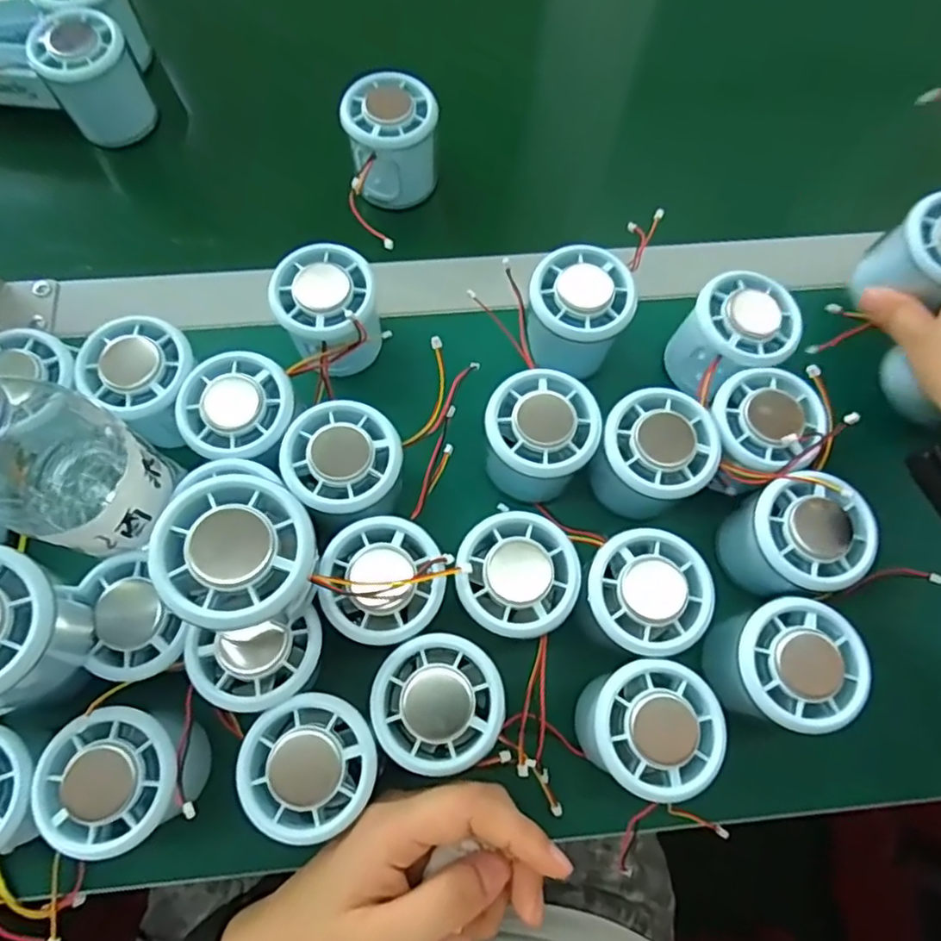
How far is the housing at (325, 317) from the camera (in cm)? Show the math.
Edge pixels: (331, 243), (332, 377)
Actual size ≈ 7.6 cm
Size in pixels = √((332 − 331)² + (377 − 243)²) = 134 px
Focal length ≈ 630 px
Distance = focal length × actual size ÷ size in pixels = 630 × 7.6 ÷ 134 = 35.7 cm
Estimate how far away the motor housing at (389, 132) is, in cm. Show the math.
Edge pixels: (389, 71), (389, 210)
Actual size ≈ 8.9 cm
Size in pixels = 210 − 71 = 139 px
Distance = focal length × actual size ÷ size in pixels = 630 × 8.9 ÷ 139 = 40.3 cm
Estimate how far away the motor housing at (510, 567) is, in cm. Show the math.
Edge pixels: (517, 510), (517, 639)
Actual size ≈ 6.3 cm
Size in pixels = 639 − 510 = 129 px
Distance = focal length × actual size ÷ size in pixels = 630 × 6.3 ÷ 129 = 30.8 cm
